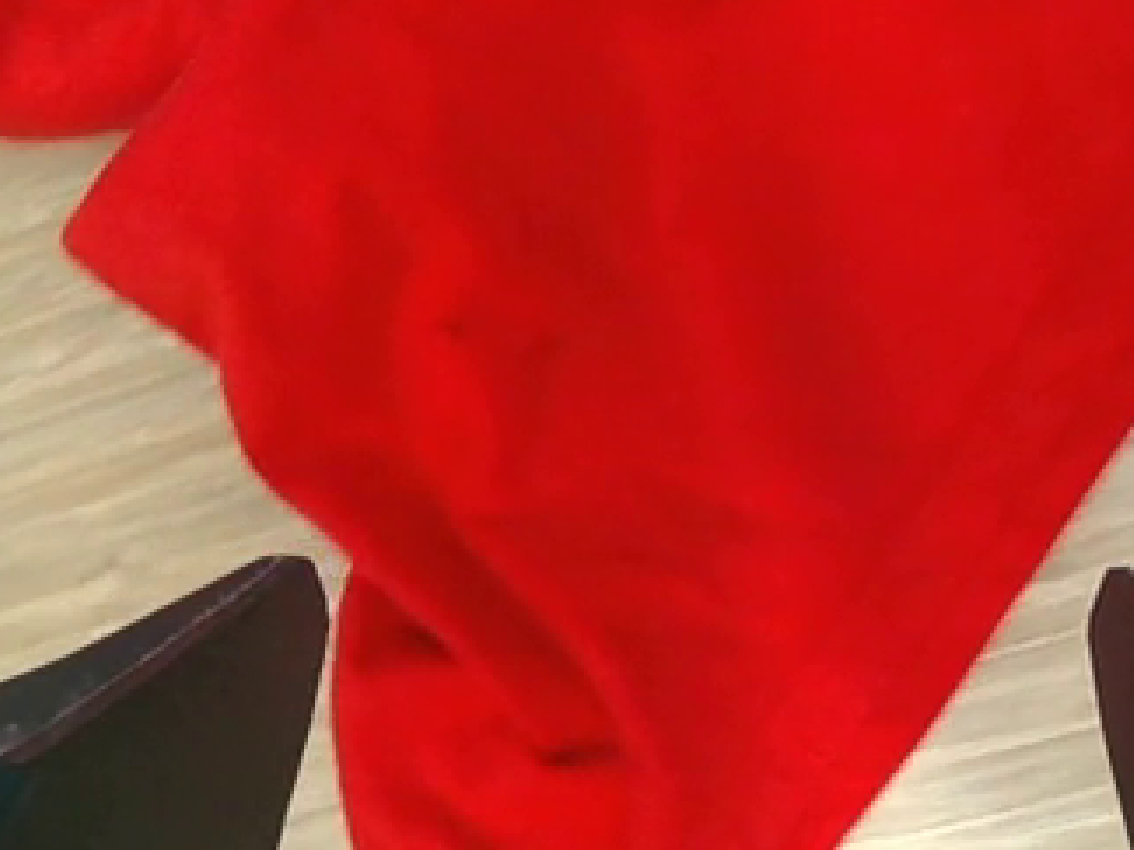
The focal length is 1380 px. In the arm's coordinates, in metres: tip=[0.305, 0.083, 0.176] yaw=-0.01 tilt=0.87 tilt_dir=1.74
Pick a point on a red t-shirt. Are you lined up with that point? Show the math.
Red t-shirt: at (754, 194)
Going straight down, the gripper lands at: (863, 498)
Error right in the picture: about -0.025 m
Error up in the picture: about 0.068 m
Picture right, in the arm's axes = (cos(yaw), sin(yaw)) = (cos(-0.01), sin(-0.01)) = (1.000, -0.010)
Picture up, in the arm's axes = (-sin(yaw), cos(yaw)) = (0.010, 1.000)
Move = error right * picture right + error up * picture up = -0.025 * (1.000, -0.010) + 0.068 * (0.010, 1.000) = (-0.024, 0.068) m
Goal = tip + move = (0.305, 0.083) + (-0.024, 0.068) = (0.281, 0.151) m
Distance to move = sqrt((-0.024)^2 + 0.068^2) = 0.072 m
Lined up (within 0.02 m)? 0.072 >= 0.02, so no
